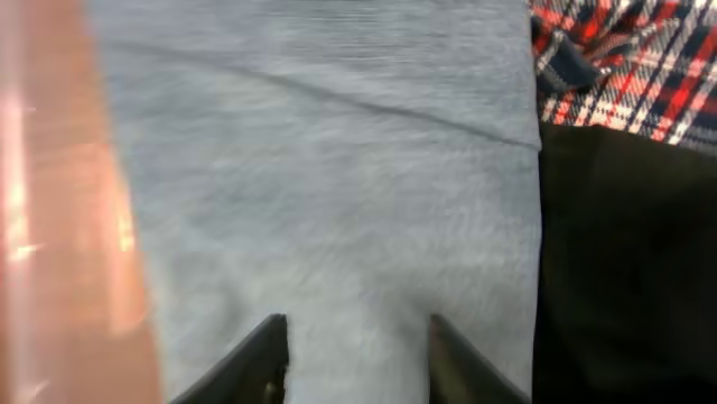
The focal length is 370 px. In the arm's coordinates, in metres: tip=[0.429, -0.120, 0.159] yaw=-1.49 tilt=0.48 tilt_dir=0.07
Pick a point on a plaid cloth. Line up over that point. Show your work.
Plaid cloth: at (625, 51)
Spot straight below the gripper: (355, 286)
Gap right in the image ≈ 0.110 m
Gap up in the image ≈ 0.098 m
Image right, in the arm's axes = (cos(yaw), sin(yaw)) = (cos(-1.49), sin(-1.49)) = (0.081, -0.997)
Image up, in the arm's axes = (-sin(yaw), cos(yaw)) = (0.997, 0.081)
Move = gap right · image right + gap up · image up = 0.110 · (0.081, -0.997) + 0.098 · (0.997, 0.081) = (0.107, -0.102) m
Target = tip + move = (0.429, -0.120) + (0.107, -0.102) = (0.536, -0.222) m
Length of the move = √(0.107² + (-0.102)²) = 0.148 m
Lined up to begin with (within 0.02 m)? 0.148 ≥ 0.02, so no
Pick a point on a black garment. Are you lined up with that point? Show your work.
Black garment: at (625, 330)
Spot straight below the gripper: (355, 286)
Gap right in the image ≈ 0.108 m
Gap up in the image ≈ -0.016 m
Image right, in the arm's axes = (cos(yaw), sin(yaw)) = (cos(-1.49), sin(-1.49)) = (0.081, -0.997)
Image up, in the arm's axes = (-sin(yaw), cos(yaw)) = (0.997, 0.081)
Move = gap right · image right + gap up · image up = 0.108 · (0.081, -0.997) + (-0.016) · (0.997, 0.081) = (-0.007, -0.109) m
Target = tip + move = (0.429, -0.120) + (-0.007, -0.109) = (0.422, -0.229) m
Length of the move = √((-0.007)² + (-0.109)²) = 0.109 m
Lined up (within 0.02 m)? 0.109 ≥ 0.02, so no
